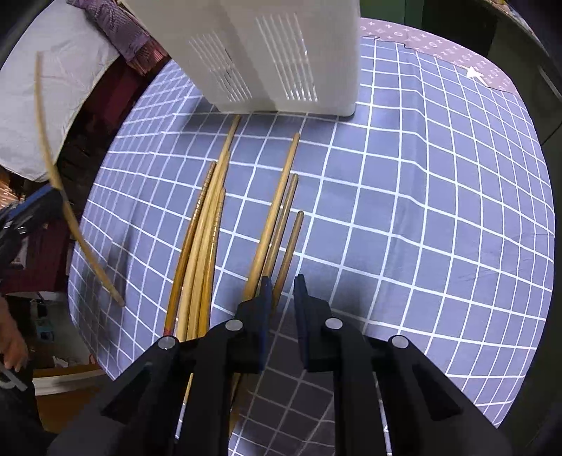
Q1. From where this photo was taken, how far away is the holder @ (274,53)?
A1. About 103 millimetres

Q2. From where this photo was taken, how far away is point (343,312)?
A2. About 125 millimetres

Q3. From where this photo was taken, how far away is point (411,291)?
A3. About 115 millimetres

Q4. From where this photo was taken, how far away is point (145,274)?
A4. About 173 millimetres

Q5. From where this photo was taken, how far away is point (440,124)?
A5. About 129 millimetres

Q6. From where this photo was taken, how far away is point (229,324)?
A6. About 80 millimetres

